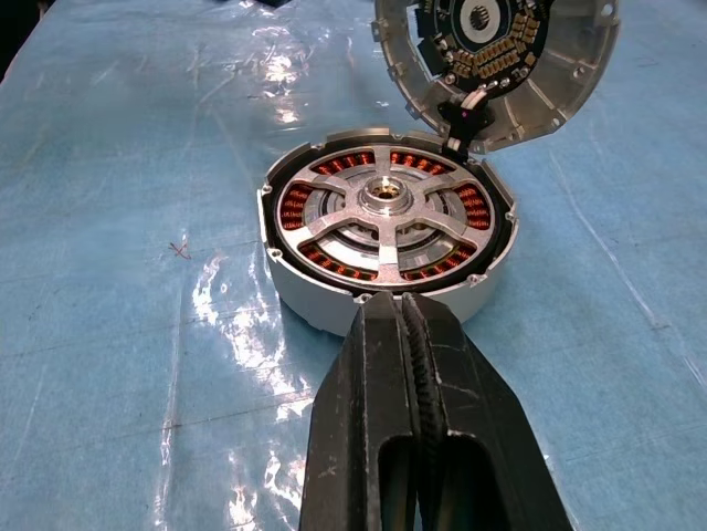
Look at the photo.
[request] I want to know how far the surface at x=683, y=468 is from the camera. (Unit: m)
[reply] About 0.130 meters
[request] Let me know the depth of the motor housing @ x=387, y=227. (Unit: m)
[reply] About 0.152 meters
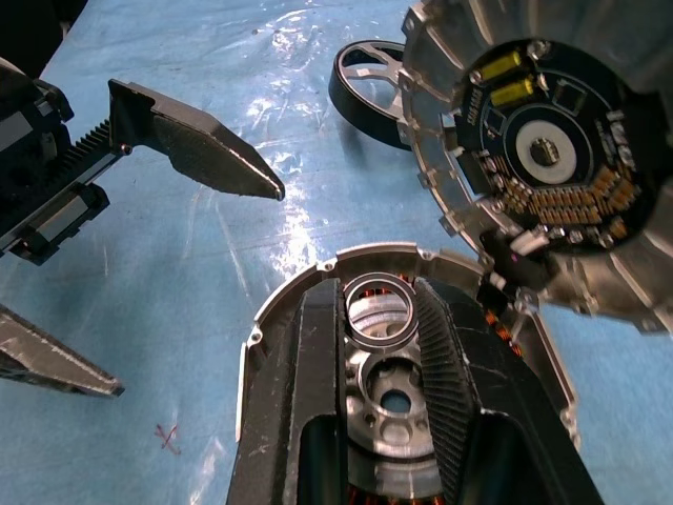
[request] I want to know how far the surface at x=410, y=350 is from the camera. (Unit: m)
[reply] About 0.128 meters
[request] Let me know the depth of the surface at x=480, y=224. (Unit: m)
[reply] About 0.127 meters
